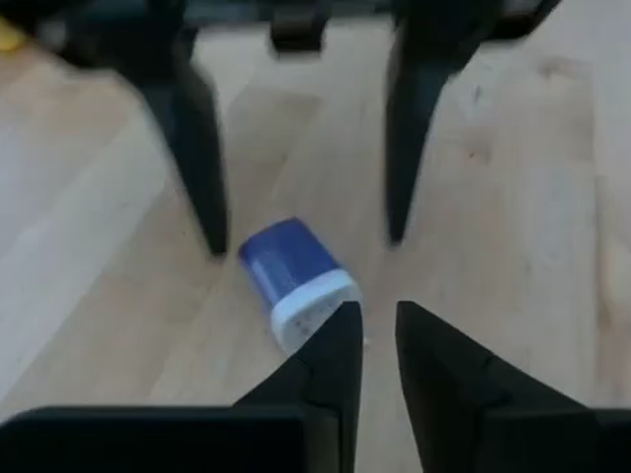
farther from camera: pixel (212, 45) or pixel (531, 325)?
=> Pixel (212, 45).
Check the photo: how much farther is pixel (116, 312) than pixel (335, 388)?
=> 4.0 inches.
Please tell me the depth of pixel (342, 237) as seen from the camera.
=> 7.0 inches.
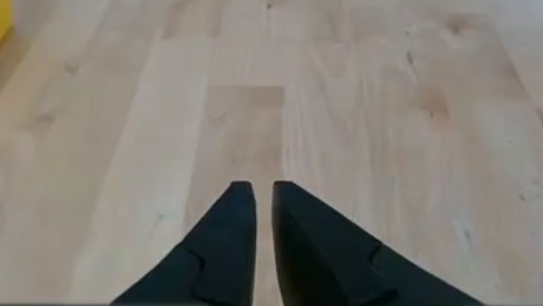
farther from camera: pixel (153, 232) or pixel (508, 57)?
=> Pixel (508, 57).
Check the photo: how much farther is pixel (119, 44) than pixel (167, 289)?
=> 11.2 inches.
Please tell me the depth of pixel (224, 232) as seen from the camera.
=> 3.1 inches.
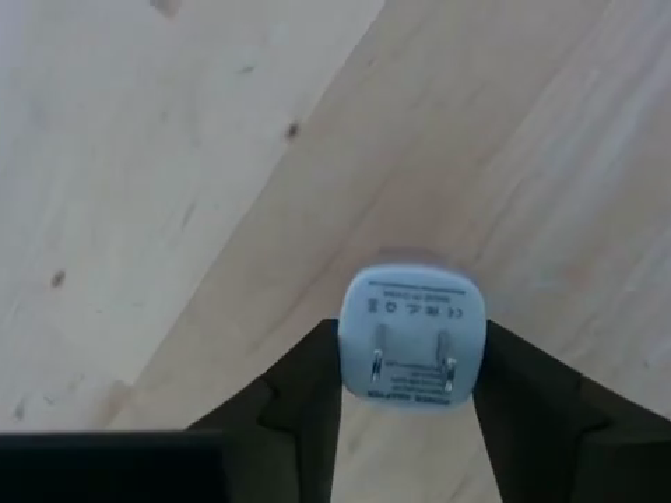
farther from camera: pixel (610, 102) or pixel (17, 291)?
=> Pixel (17, 291).
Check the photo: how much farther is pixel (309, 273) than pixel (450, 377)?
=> 1.5 inches.
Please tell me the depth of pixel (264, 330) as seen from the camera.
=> 5.2 inches.
